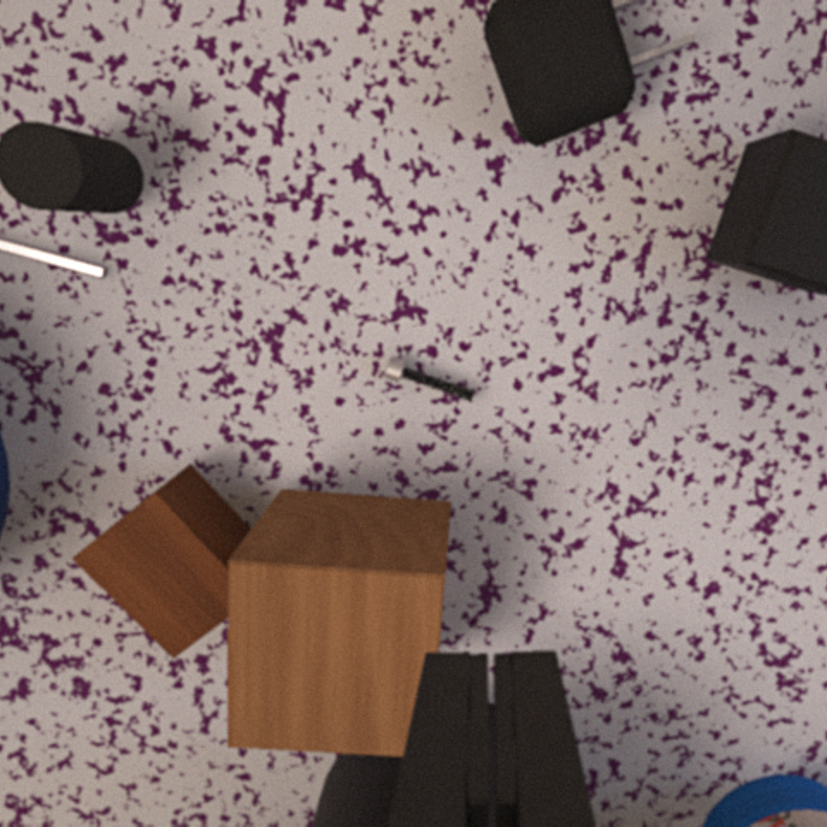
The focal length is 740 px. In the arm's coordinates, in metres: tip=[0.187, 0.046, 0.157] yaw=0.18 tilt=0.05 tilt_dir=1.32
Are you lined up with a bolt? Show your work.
Bolt: pixel (416, 376)
Going straight down, the gripper lands at: (482, 467)
Gap right in the image ≈ -0.017 m
Gap up in the image ≈ 0.026 m
Image right, in the arm's axes = (cos(yaw), sin(yaw)) = (cos(0.18), sin(0.18)) = (0.984, 0.179)
Image up, in the arm's axes = (-sin(yaw), cos(yaw)) = (-0.179, 0.984)
Move = gap right · image right + gap up · image up = -0.017 · (0.984, 0.179) + 0.026 · (-0.179, 0.984) = (-0.021, 0.023) m
Goal = tip + move = (0.187, 0.046) + (-0.021, 0.023) = (0.166, 0.069) m
Length of the move = √((-0.021)² + 0.023²) = 0.031 m
Lined up (within 0.02 m)? 0.031 ≥ 0.02, so no
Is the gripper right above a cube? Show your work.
Cube: pixel (333, 621)
Going straight down, the gripper lands at: (482, 467)
Gap right in the image ≈ -0.033 m
Gap up in the image ≈ -0.019 m
Image right, in the arm's axes = (cos(yaw), sin(yaw)) = (cos(0.18), sin(0.18)) = (0.984, 0.179)
Image up, in the arm's axes = (-sin(yaw), cos(yaw)) = (-0.179, 0.984)
Move = gap right · image right + gap up · image up = -0.033 · (0.984, 0.179) + (-0.019) · (-0.179, 0.984) = (-0.029, -0.025) m
Goal = tip + move = (0.187, 0.046) + (-0.029, -0.025) = (0.158, 0.021) m
Length of the move = √((-0.029)² + (-0.025)²) = 0.038 m
Lined up (within 0.02 m)? 0.038 ≥ 0.02, so no
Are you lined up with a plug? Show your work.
Plug: pixel (564, 62)
Going straight down, the gripper lands at: (482, 467)
Gap right in the image ≈ 0.018 m
Gap up in the image ≈ 0.099 m
Image right, in the arm's axes = (cos(yaw), sin(yaw)) = (cos(0.18), sin(0.18)) = (0.984, 0.179)
Image up, in the arm's axes = (-sin(yaw), cos(yaw)) = (-0.179, 0.984)
Move = gap right · image right + gap up · image up = 0.018 · (0.984, 0.179) + 0.099 · (-0.179, 0.984) = (0.000, 0.101) m
Goal = tip + move = (0.187, 0.046) + (0.000, 0.101) = (0.187, 0.147) m
Length of the move = √(0.000² + 0.101²) = 0.101 m
Lined up (within 0.02 m)? 0.101 ≥ 0.02, so no
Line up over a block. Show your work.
Block: pixel (169, 560)
Going straight down, the gripper lands at: (482, 467)
Gap right in the image ≈ -0.077 m
Gap up in the image ≈ -0.015 m
Image right, in the arm's axes = (cos(yaw), sin(yaw)) = (cos(0.18), sin(0.18)) = (0.984, 0.179)
Image up, in the arm's axes = (-sin(yaw), cos(yaw)) = (-0.179, 0.984)
Move = gap right · image right + gap up · image up = -0.077 · (0.984, 0.179) + (-0.015) · (-0.179, 0.984) = (-0.073, -0.029) m
Goal = tip + move = (0.187, 0.046) + (-0.073, -0.029) = (0.114, 0.017) m
Length of the move = √((-0.073)² + (-0.029)²) = 0.079 m
Lined up to begin with (within 0.02 m)? 0.079 ≥ 0.02, so no
